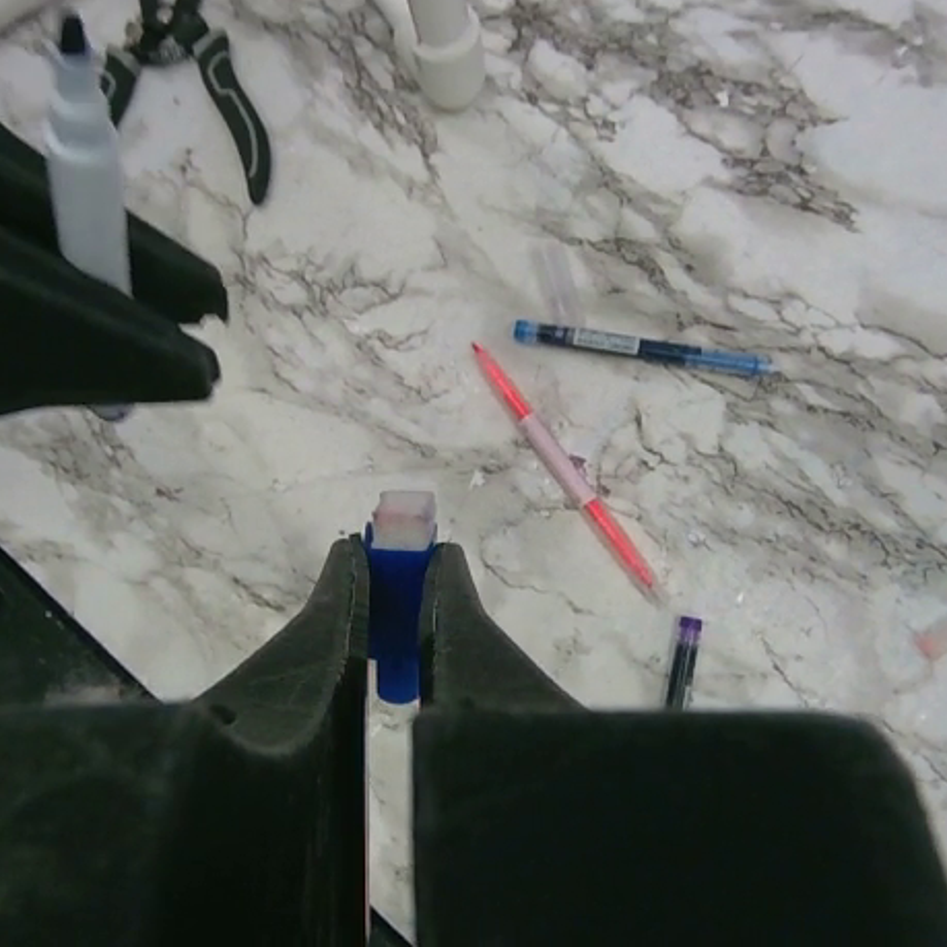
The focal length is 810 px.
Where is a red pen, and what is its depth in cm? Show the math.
Position in the image: (549, 450)
Edges: (475, 354), (655, 590)
Size in pixels = sqrt((655 - 475)^2 + (590 - 354)^2) = 297 px
True size: about 13.6 cm
Depth = focal length * true size / size in pixels = 810 * 13.6 / 297 = 37.1 cm
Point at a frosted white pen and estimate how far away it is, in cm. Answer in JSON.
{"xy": [87, 182], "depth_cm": 10.5}
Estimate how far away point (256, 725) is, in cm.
7.0
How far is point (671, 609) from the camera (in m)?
0.354
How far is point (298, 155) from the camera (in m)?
0.423
